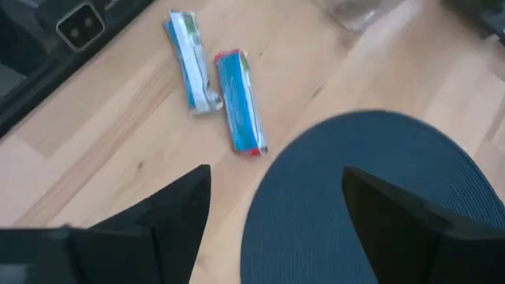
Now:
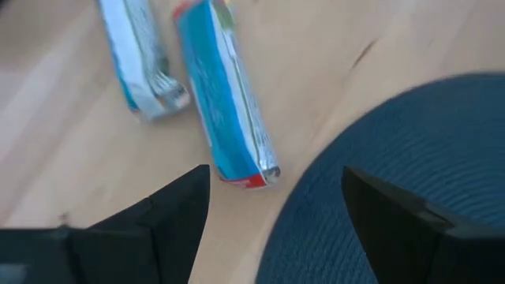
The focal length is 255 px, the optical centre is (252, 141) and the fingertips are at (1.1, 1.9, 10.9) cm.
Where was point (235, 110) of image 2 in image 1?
[248, 113]
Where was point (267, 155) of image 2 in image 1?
[262, 139]
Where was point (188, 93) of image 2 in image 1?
[222, 101]
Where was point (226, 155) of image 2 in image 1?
[241, 136]
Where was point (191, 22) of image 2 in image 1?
[227, 65]
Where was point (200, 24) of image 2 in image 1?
[233, 66]
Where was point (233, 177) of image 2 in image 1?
[242, 149]
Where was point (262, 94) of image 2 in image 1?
[261, 107]
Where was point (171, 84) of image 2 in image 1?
[215, 96]
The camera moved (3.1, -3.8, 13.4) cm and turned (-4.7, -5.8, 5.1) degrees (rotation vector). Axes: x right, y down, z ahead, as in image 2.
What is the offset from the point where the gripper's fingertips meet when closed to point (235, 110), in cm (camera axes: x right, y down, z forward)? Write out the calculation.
Match in image 1: (248, 113)
Lens distortion: small
Corrected for the turn = (248, 113) rotated by (4.7, 5.8, -5.1) degrees = (270, 91)
Shift in x = 270 - 235 = 35 px
Pixels from centre = 270 - 252 = 18 px
Depth = (focal length * move right - pixels from centre * move ahead) / shift = (255 * 3.1 - 18 * 13.4) / 35 = (790.5 - 241.2) / 35 = 549.3 / 35 = 15.7 cm
Right of the camera = (x - centre x) * depth / focal length = (235 - 252) * 15.7 / 255 = -1.0 cm
Down from the camera = (y - centre y) * depth / focal length = (110 - 141) * 15.7 / 255 = -1.9 cm
Offset = (right, down, depth) - fingertips = (-1.0, -1.9, 15.7) - (1.1, 1.9, 10.9) = (-2.1, -3.8, 4.8) cm
Between the fingers? no
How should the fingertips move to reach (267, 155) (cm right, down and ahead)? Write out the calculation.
Match in image 1: (262, 139)
Lens distortion: small
Corrected for the turn = (262, 139) rotated by (4.7, 5.8, -5.1) degrees = (287, 116)
Shift in y = 116 - 155 = -39 px
Pixels from centre = 116 - 141 = -25 px
Depth = (focal length * move down - pixels from centre * move ahead) / shift = (255 * (-3.8) - (-25) * 13.4) / (-39) = (-969 - (-335)) / (-39) = -634 / (-39) = 16.3 cm
Right of the camera = (x - centre x) * depth / focal length = (267 - 252) * 16.3 / 255 = 1.0 cm
Down from the camera = (y - centre y) * depth / focal length = (155 - 141) * 16.3 / 255 = 0.9 cm
Offset = (right, down, depth) - fingertips = (1.0, 0.9, 16.3) - (1.1, 1.9, 10.9) = (-0.1, -1.0, 5.4) cm
Between the fingers? no
